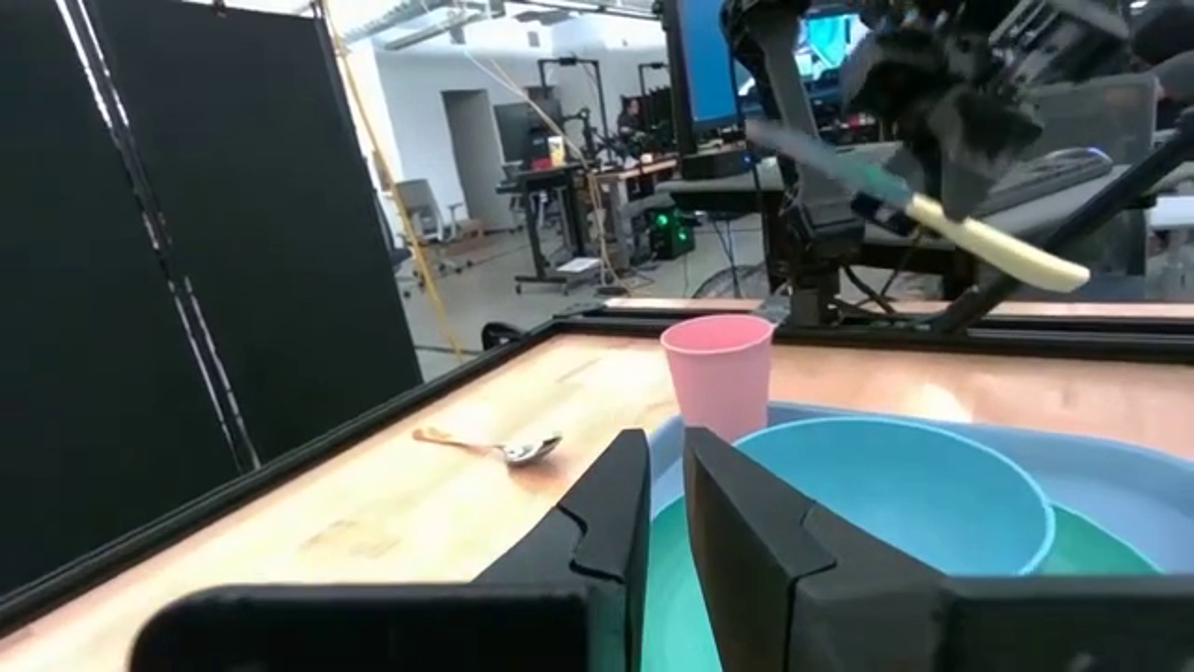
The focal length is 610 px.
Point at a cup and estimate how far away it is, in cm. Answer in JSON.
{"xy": [721, 374], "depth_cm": 42.8}
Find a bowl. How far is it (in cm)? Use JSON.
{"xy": [896, 475], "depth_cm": 32.8}
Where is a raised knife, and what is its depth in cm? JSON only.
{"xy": [1008, 251], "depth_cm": 33.5}
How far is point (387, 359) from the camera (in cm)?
285.9
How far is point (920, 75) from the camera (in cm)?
37.9
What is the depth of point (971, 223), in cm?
34.3
